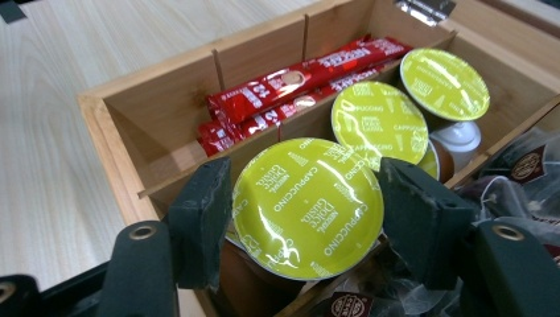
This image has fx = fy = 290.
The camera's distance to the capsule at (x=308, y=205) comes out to 8.8 centimeters.
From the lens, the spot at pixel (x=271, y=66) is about 20.7 centimeters away.
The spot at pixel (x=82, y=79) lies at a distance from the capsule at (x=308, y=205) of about 28.1 centimeters.
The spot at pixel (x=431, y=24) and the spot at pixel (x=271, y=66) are 11.3 centimeters apart.
